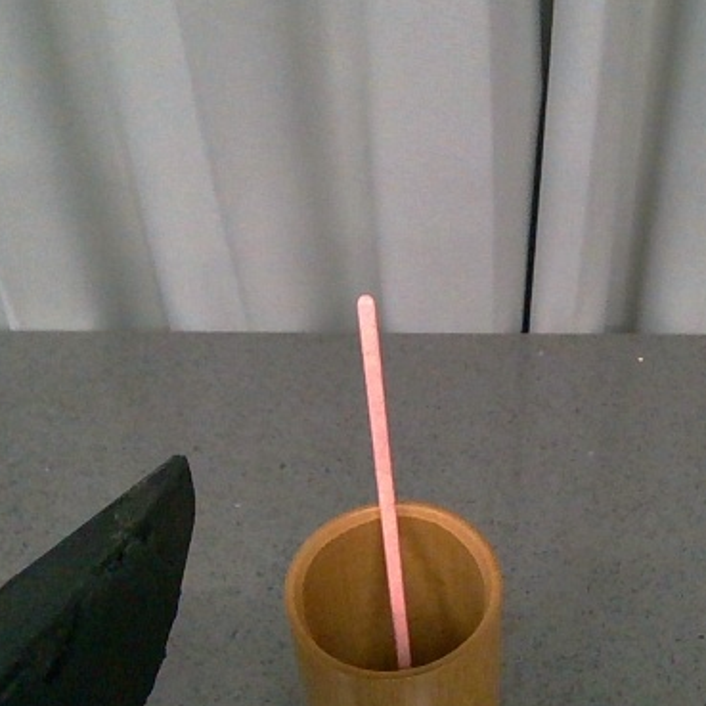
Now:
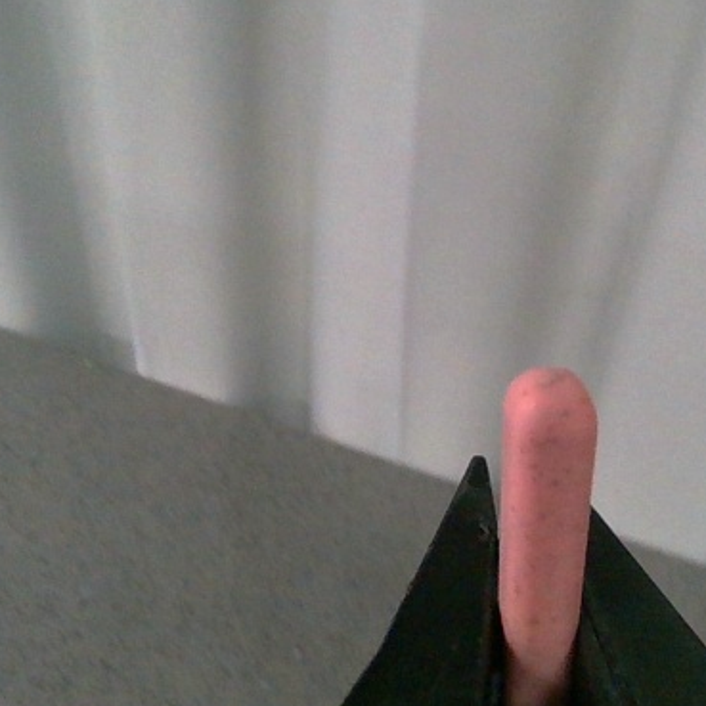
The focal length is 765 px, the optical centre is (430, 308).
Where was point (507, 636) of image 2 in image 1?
on the gripper
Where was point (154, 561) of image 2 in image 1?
[64, 433]
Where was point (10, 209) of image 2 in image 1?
out of view
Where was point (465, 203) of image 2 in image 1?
[239, 107]
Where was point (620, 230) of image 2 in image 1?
[352, 104]
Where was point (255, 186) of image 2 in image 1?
[80, 144]
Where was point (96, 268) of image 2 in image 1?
out of view
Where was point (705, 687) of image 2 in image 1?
on the gripper
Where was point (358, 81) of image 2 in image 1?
[140, 32]
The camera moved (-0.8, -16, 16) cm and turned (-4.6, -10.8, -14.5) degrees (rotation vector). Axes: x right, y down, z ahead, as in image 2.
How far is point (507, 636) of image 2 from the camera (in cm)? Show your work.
Same point in image 1: it moves with the camera, so can't triangulate
Depth by eye ≈ 7.3 cm
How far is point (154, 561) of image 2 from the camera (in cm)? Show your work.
Same point in image 1: (64, 433)
Lens distortion: small
Without the rotation = (64, 433) rotated by (4.6, 10.8, 14.5) degrees = (218, 294)
Shift in y = 294 − 561 = -267 px
Pixels from centre = 294 − 308 = -14 px
Depth = (focal length × move down − pixels from centre × move ahead) / shift = (765 × (-16) − (-14) × 16) / (-267) = (-12240 − (-224)) / (-267) = -12016 / (-267) = 45.0 cm
